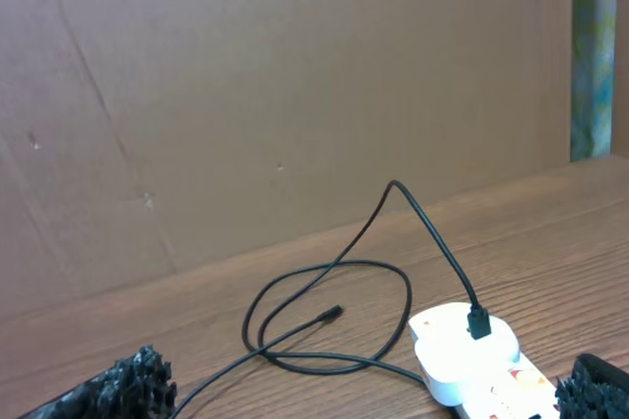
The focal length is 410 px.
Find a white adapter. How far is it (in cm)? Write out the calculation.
Pixel: (484, 380)
Endpoints: (457, 410), (526, 359)
Size in pixels = √((526 - 457)² + (410 - 359)²) = 86 px
Physical size ≈ 6.1 cm
Distance from the camera = focal length × physical size / size in pixels = 410 × 6.1 / 86 = 29.1 cm
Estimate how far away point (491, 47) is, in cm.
58.5
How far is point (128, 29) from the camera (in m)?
0.495
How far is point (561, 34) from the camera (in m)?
0.597
